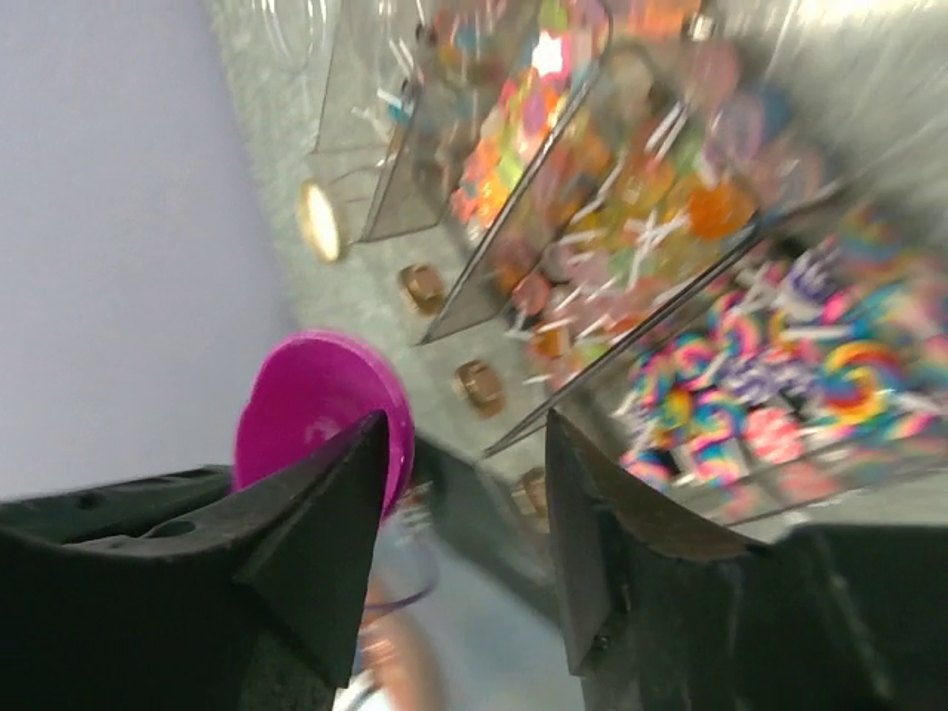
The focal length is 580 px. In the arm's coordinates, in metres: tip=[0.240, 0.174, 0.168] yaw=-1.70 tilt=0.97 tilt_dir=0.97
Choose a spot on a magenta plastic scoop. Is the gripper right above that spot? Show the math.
Magenta plastic scoop: pixel (320, 381)
Spot straight below the gripper: (749, 301)
Offset right in the picture ~ -0.061 m
Offset up in the picture ~ -0.011 m
Picture right, in the arm's axes = (cos(yaw), sin(yaw)) = (cos(-1.70), sin(-1.70)) = (-0.129, -0.992)
Picture up, in the arm's axes = (-sin(yaw), cos(yaw)) = (0.992, -0.129)
Move = offset right * picture right + offset up * picture up = -0.061 * (-0.129, -0.992) + (-0.011) * (0.992, -0.129) = (-0.003, 0.062) m
New position = tip + move = (0.240, 0.174) + (-0.003, 0.062) = (0.237, 0.236) m
Length of the move = sqrt((-0.003)**2 + 0.062**2) = 0.062 m
Lined up (within 0.02 m)? 0.062 >= 0.02, so no
